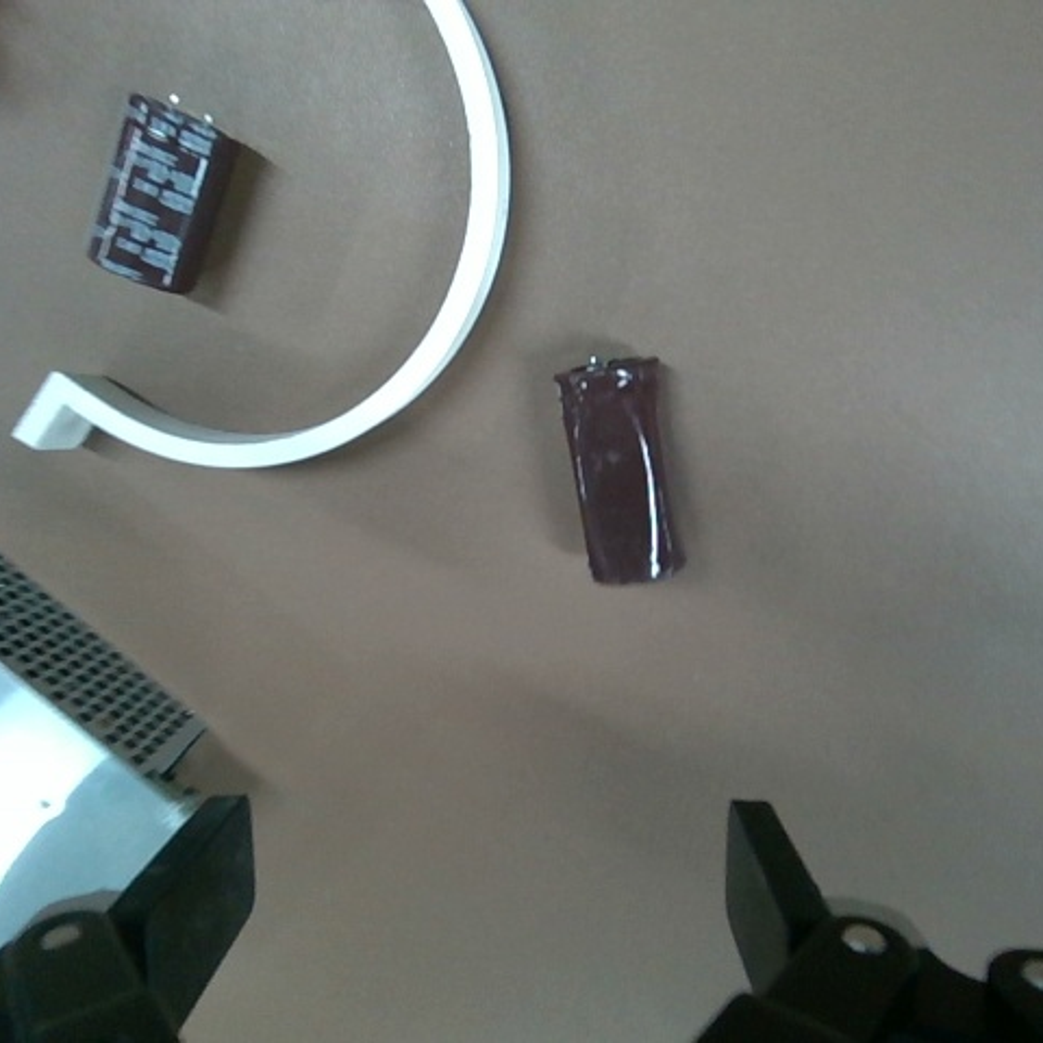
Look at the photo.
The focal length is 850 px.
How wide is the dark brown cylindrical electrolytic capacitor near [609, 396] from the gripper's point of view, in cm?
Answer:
~2.5 centimeters
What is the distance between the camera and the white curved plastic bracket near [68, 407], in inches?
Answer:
~9.6 inches
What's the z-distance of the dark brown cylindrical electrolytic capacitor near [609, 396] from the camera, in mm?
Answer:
~234 millimeters
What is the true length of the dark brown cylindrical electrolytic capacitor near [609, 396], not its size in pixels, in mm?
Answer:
~64 millimeters
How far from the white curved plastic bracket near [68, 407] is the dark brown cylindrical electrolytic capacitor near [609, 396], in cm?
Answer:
~15.8 centimeters
